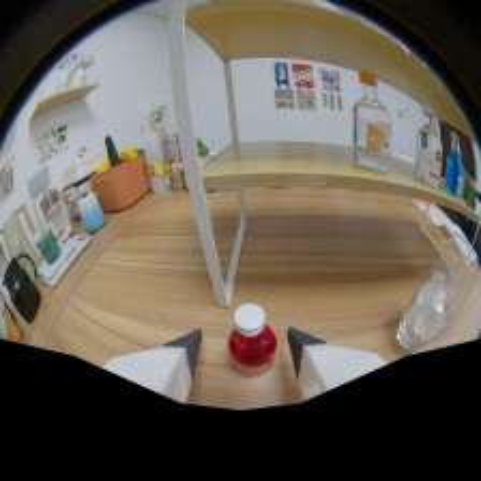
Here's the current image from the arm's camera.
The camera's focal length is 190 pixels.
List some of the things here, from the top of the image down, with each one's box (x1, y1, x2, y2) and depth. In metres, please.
clear glass bottle: [352, 71, 391, 172], 0.096 m
clear glass bottle: [163, 133, 185, 191], 0.492 m
wooden wall shelf: [202, 142, 477, 219], 0.143 m
orange basket: [90, 155, 150, 213], 0.469 m
blue and white jar: [77, 193, 105, 234], 0.401 m
red bottle with white cap: [230, 303, 277, 378], 0.112 m

